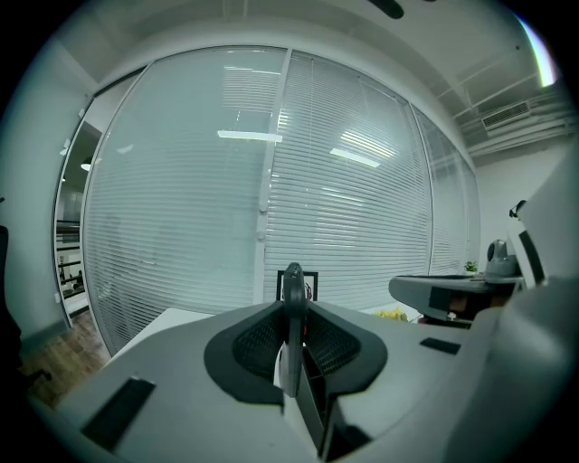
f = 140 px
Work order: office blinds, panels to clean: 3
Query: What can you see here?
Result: I can see a gripper, glass panels with blinds, an open doorway, a wooden floor, a small green plant, a grey device and ceiling lights reflected in the glass.
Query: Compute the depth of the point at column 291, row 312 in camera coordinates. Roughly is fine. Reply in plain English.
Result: Roughly 9 cm.
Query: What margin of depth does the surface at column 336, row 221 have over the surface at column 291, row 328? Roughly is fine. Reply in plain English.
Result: Looks like 47 cm.
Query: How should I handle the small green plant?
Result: Hold it by its base and keep it upright, without squeezing the leaves.
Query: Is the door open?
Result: Yes, there is an open doorway on the left.
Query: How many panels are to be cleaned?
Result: 3 panels
